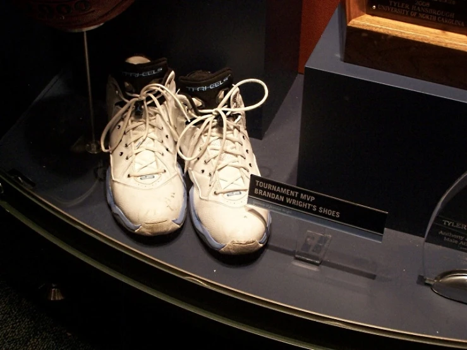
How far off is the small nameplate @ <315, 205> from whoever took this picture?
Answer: 1.6m.
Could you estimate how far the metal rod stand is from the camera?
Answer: Depth: 1.9m.
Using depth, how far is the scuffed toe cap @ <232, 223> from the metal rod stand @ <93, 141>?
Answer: About 0.4m.
